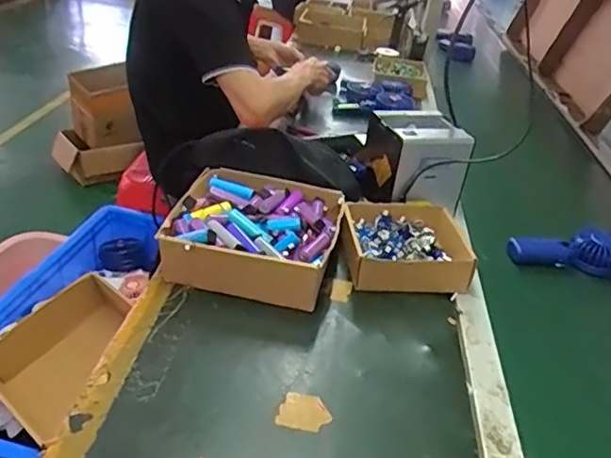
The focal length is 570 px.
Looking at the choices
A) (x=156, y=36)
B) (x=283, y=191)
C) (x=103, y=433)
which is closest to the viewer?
(x=103, y=433)

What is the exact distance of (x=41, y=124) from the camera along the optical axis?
2.28 m

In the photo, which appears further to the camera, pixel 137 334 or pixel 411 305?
pixel 411 305

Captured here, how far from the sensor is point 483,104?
1.79m

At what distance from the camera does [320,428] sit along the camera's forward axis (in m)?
0.56

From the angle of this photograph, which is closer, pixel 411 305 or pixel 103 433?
pixel 103 433

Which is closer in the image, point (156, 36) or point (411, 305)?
point (411, 305)

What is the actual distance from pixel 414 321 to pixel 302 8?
141.3 cm

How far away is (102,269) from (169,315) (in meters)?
0.50

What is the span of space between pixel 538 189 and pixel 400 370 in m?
1.13

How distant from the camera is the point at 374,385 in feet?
2.01

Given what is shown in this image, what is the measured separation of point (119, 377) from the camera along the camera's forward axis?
0.58 meters

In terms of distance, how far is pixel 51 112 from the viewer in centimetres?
232.9

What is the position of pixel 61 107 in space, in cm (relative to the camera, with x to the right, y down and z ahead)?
(-99.9, -49.7, 233.1)

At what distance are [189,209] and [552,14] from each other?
1509mm

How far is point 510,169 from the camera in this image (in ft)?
5.26

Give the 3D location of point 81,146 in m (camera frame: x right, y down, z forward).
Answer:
(-0.789, -0.291, 2.003)

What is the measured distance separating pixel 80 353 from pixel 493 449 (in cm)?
63.0

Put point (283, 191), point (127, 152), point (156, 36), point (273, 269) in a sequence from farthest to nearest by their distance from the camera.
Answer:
point (127, 152) → point (156, 36) → point (283, 191) → point (273, 269)

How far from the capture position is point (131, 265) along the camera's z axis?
44.33 inches

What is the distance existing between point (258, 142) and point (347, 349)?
13.93 inches

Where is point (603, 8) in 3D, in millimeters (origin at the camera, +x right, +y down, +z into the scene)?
(840, -620, 1600)

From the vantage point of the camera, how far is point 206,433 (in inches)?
21.17
